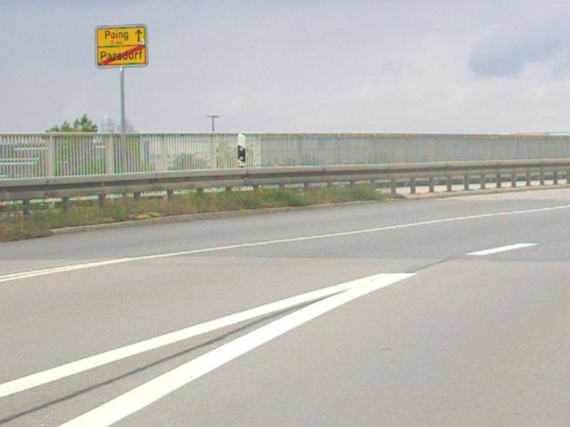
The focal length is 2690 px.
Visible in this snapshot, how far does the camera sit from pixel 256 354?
1911 centimetres

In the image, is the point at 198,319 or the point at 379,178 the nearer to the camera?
the point at 198,319

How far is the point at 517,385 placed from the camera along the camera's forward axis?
55.2ft

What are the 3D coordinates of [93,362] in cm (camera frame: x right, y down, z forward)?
(-132, 102, 1861)

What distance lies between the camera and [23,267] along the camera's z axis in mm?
30728

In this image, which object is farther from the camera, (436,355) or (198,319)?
(198,319)

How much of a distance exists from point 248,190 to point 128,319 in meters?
24.2

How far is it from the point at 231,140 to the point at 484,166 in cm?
810

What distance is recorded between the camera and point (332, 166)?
58.5 metres

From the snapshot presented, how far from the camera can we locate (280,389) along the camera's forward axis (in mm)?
16684

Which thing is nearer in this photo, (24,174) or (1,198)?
(1,198)

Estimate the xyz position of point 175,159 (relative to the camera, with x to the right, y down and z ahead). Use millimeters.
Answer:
(-2047, -1003, 50472)

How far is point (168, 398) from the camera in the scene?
53.0 feet

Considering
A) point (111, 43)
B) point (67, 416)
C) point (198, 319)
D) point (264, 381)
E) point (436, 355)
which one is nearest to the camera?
point (67, 416)

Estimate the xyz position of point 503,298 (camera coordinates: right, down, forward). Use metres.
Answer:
(1.98, 0.76, 24.27)

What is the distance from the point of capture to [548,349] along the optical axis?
19.2m

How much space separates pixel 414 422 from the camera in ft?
48.7

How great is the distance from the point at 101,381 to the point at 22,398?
1190 mm

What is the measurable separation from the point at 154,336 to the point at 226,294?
182 inches

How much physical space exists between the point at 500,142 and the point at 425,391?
54.5 m

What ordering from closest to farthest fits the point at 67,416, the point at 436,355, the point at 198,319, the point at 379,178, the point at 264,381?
the point at 67,416, the point at 264,381, the point at 436,355, the point at 198,319, the point at 379,178

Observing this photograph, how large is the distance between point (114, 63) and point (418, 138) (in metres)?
22.6

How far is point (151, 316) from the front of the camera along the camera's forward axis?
74.2 ft
